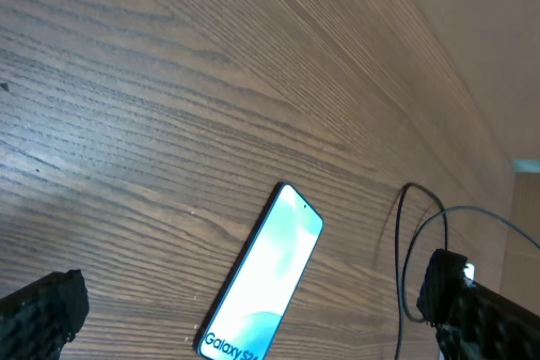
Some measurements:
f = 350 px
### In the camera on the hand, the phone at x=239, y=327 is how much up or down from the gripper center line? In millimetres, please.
Down 167 mm

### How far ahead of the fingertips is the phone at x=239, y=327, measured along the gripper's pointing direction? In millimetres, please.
125 mm

